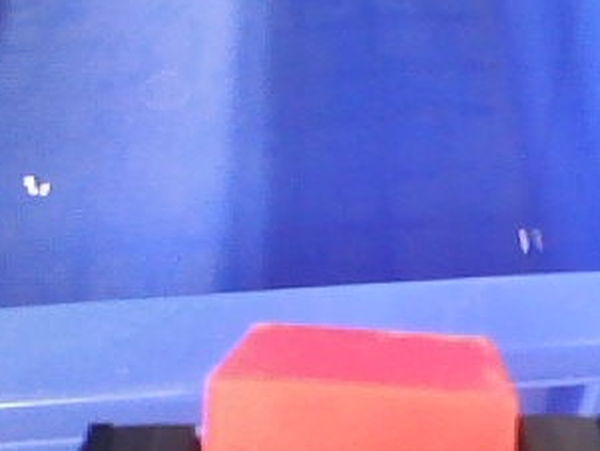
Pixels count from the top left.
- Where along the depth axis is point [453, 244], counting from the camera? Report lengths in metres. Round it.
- 0.40 m
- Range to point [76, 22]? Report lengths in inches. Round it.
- 20 in
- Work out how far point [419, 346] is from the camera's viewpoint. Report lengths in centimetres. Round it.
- 12 cm
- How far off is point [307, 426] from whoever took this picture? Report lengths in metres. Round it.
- 0.10 m
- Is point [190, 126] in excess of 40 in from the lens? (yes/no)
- no
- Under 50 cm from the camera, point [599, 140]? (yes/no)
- yes
